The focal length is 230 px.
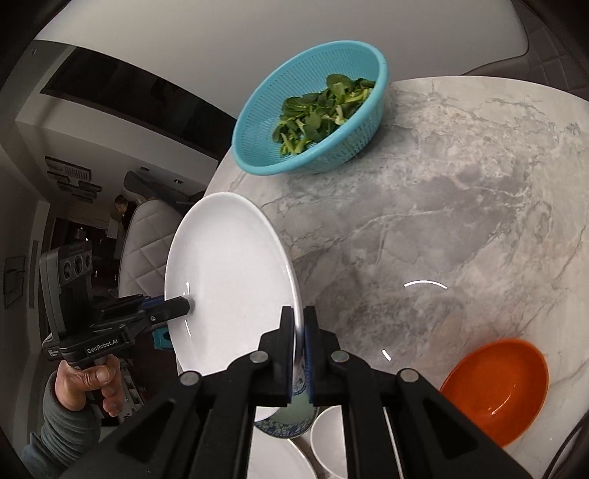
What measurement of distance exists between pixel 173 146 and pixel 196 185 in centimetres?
43.9

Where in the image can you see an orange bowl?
(497,387)

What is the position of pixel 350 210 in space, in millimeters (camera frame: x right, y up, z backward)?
(69, 53, -269)

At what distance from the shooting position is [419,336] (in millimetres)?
190

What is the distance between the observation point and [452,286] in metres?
0.180

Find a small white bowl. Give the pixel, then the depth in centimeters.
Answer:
(330, 439), 19.0 centimeters

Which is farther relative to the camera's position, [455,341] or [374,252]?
[374,252]

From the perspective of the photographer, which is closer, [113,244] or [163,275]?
[163,275]

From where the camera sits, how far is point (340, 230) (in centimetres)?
27.3

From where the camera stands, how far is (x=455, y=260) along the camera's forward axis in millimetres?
183

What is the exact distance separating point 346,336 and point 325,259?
0.319 feet

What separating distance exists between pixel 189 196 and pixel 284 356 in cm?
237.4

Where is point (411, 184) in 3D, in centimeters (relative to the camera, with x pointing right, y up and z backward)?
(13.4, 8.0, -22.4)

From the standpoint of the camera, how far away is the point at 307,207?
1.026 ft

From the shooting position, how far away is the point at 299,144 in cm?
32.4

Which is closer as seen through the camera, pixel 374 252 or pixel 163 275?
pixel 374 252

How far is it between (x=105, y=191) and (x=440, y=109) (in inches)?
116.87

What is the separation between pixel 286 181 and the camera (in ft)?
1.146

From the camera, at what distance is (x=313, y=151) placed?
204mm
